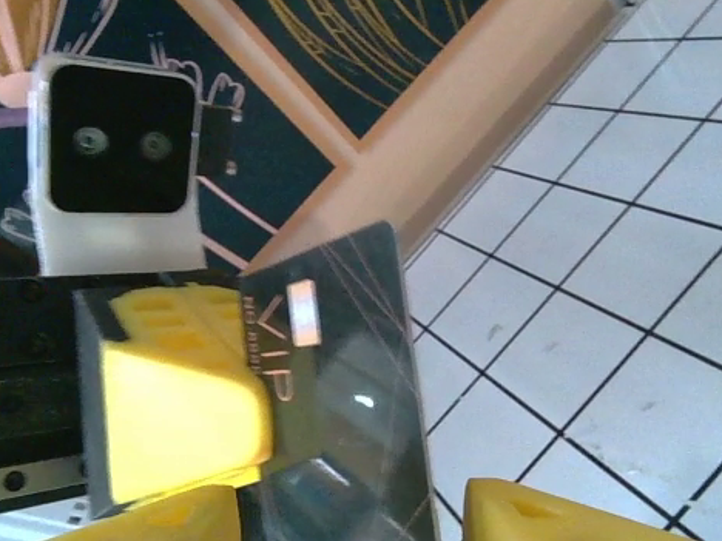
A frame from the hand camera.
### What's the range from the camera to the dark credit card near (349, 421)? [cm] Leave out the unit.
9.8

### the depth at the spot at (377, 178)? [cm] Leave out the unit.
76.6

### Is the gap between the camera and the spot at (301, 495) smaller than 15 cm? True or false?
true

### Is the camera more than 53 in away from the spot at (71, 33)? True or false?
false

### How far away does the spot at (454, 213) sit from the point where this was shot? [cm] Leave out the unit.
71.9

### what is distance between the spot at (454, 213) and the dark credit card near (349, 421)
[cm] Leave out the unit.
63.8

